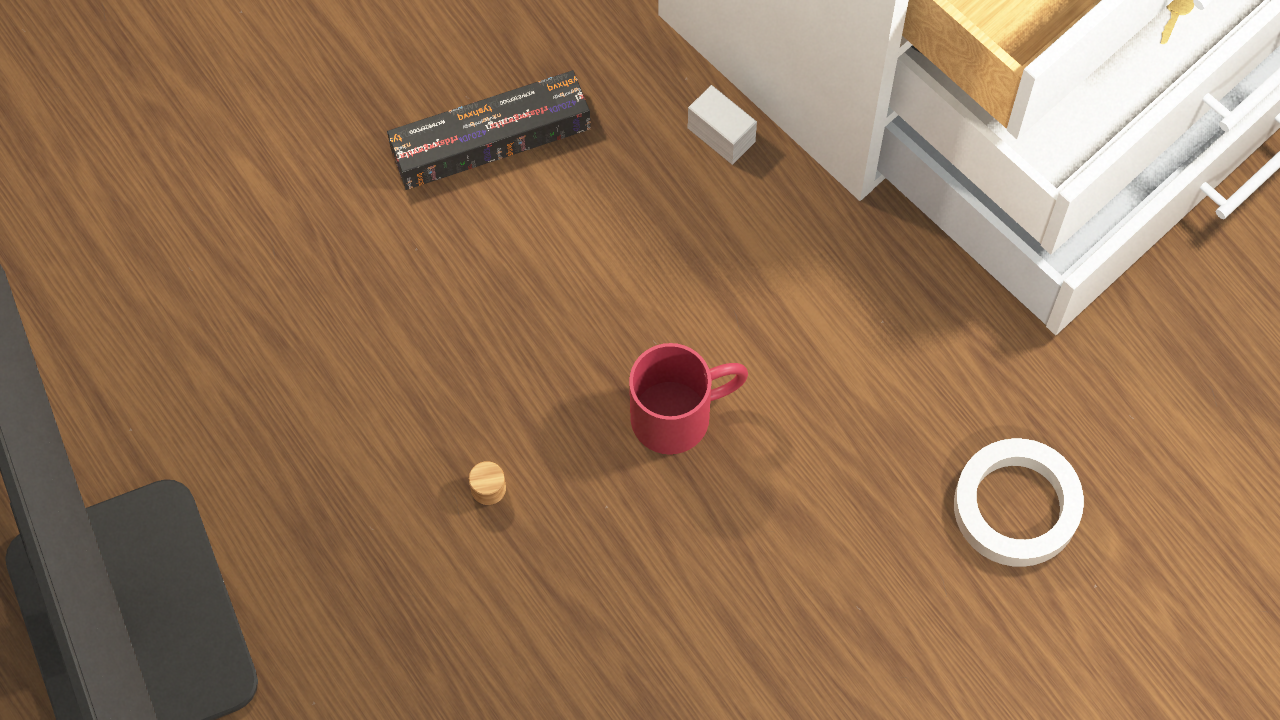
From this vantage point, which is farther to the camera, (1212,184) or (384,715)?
(1212,184)

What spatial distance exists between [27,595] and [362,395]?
0.337 m

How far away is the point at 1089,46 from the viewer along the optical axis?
1.947 m

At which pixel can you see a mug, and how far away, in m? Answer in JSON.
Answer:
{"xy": [675, 396], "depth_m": 2.196}

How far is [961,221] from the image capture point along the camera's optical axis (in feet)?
7.201

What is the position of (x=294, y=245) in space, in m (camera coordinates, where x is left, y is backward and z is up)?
(0.316, -2.258, 0.105)

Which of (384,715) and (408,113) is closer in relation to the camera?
(384,715)

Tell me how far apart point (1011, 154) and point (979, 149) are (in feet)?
0.128

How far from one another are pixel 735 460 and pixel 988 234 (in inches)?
11.75

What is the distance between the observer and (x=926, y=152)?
7.437ft

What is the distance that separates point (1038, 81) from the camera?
1.909 meters

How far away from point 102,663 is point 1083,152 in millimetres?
937

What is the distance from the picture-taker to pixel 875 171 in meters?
2.237

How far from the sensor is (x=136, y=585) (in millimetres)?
2129

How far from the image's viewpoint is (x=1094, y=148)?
2.128 metres

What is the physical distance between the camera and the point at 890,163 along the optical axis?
2.230 metres

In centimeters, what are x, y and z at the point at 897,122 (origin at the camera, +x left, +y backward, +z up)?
(-23.8, -227.8, 21.9)

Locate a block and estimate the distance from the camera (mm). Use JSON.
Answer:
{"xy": [722, 124], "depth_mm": 2252}
